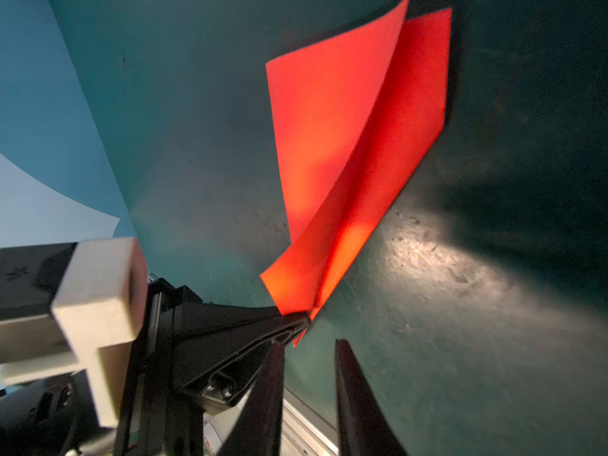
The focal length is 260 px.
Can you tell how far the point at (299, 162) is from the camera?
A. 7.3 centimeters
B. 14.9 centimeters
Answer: B
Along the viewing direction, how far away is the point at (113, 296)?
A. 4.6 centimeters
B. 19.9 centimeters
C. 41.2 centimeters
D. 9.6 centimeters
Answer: D
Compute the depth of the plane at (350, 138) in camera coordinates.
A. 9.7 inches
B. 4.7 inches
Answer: B
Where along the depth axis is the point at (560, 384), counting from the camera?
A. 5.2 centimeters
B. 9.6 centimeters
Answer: B
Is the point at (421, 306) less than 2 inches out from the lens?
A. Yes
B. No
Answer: B
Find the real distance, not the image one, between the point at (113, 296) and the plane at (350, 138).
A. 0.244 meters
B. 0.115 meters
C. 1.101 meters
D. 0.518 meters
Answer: B
